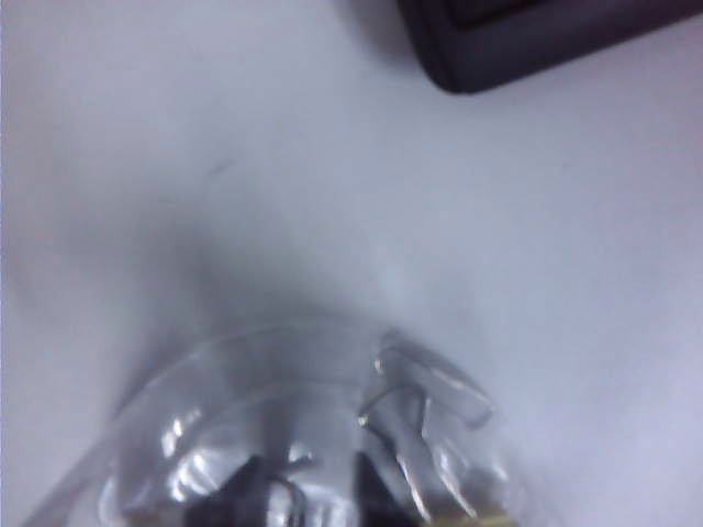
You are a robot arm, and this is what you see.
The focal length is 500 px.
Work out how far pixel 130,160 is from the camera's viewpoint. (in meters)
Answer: 0.088 meters
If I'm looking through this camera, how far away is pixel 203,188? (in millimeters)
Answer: 89 millimeters
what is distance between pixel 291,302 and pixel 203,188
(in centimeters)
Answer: 2.6 centimeters
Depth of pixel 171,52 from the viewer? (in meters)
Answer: 0.083 meters
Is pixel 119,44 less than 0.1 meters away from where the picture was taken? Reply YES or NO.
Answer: YES
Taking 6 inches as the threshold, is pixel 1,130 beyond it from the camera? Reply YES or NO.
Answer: NO
